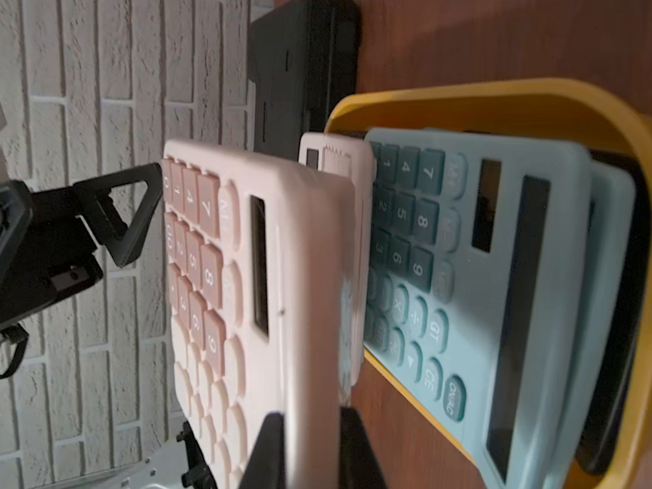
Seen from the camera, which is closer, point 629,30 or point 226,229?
point 226,229

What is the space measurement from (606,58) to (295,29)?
26.7 cm

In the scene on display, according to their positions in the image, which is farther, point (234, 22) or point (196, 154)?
point (234, 22)

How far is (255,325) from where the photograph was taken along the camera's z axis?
123 mm

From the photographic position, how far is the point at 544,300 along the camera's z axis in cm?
13.4

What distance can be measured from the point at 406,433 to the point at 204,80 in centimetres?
55.5

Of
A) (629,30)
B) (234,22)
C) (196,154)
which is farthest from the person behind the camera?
(234,22)

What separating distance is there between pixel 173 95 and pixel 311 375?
2.141 feet

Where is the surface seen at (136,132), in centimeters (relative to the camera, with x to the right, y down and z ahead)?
(-29.9, -16.4, 63.0)

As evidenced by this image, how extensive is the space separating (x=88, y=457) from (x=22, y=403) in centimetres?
14.5

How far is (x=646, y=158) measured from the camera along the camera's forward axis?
0.13 metres

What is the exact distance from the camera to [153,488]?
1.520 feet

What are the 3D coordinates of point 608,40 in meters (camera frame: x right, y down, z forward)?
(0.135, -0.092, 0.197)

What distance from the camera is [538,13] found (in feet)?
0.74

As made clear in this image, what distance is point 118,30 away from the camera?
1.912 feet

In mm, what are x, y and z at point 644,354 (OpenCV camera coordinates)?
(100, 31, 138)

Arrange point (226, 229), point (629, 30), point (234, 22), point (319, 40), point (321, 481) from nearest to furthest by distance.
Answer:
point (321, 481) → point (226, 229) → point (629, 30) → point (319, 40) → point (234, 22)

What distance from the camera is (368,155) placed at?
214mm

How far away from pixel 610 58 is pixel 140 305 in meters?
0.70

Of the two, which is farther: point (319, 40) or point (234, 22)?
point (234, 22)

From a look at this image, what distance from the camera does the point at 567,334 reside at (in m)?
0.13

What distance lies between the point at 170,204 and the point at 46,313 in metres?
0.59

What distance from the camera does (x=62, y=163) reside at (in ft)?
1.96
